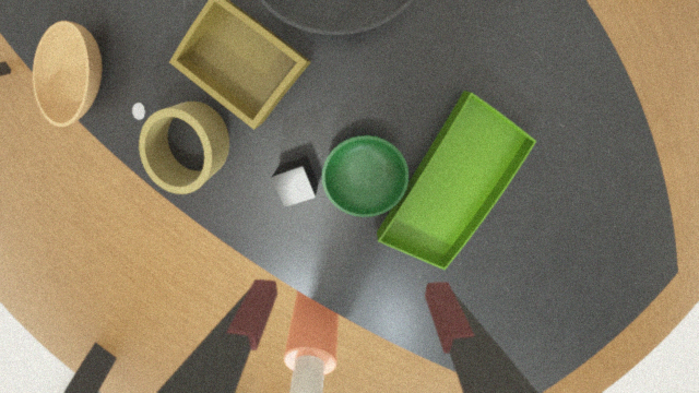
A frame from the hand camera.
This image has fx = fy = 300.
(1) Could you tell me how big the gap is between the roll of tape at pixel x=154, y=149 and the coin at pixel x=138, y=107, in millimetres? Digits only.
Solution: 31
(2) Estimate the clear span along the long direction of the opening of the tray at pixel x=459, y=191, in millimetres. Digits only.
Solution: 188
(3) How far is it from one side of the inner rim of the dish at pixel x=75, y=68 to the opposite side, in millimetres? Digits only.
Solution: 125
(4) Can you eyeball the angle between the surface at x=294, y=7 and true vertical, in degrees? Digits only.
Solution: 51
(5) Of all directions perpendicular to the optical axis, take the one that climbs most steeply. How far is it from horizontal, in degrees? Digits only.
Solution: 25
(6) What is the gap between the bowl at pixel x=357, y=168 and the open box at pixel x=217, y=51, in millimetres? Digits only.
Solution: 73
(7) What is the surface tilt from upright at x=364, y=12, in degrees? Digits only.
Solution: 54
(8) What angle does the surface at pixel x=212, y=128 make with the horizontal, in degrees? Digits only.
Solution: 90
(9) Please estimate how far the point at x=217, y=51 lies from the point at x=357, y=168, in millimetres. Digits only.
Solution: 196
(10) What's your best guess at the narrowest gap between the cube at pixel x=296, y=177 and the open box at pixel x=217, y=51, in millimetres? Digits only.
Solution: 51
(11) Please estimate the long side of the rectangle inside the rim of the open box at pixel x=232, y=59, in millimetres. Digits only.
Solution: 105
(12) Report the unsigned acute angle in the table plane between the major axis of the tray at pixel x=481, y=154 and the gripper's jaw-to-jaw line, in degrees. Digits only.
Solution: 63
